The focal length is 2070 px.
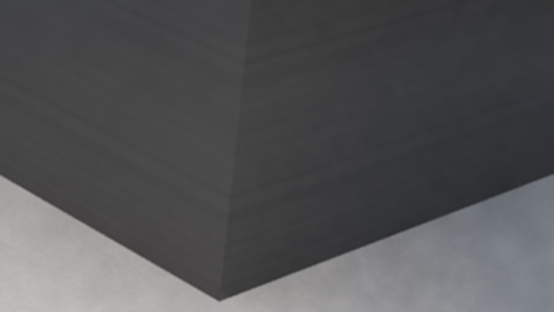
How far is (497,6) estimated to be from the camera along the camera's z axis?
0.301m

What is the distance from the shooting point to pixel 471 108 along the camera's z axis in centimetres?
30.5

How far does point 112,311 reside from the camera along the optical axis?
27.3 cm

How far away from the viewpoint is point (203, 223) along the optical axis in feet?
0.908

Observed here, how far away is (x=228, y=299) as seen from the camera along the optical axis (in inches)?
10.99

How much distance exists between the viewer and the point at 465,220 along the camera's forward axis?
31.0cm
